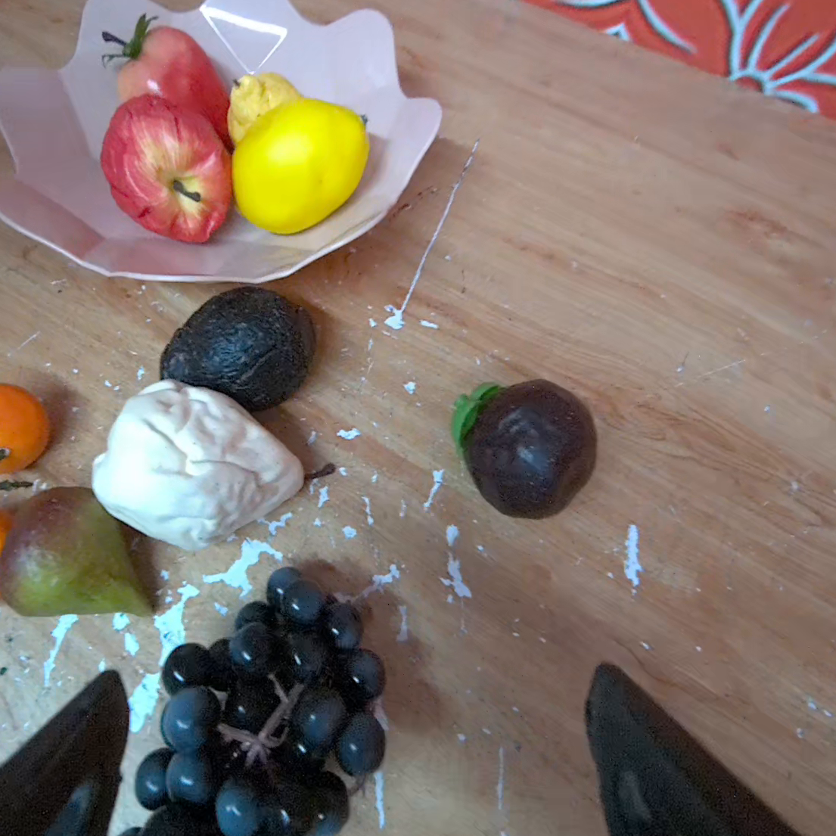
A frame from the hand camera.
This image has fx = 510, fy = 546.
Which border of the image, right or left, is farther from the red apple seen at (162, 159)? right
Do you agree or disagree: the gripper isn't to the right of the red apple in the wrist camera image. disagree
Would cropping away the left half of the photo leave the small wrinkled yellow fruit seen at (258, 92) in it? no
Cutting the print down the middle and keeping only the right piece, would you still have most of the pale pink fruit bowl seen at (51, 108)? no
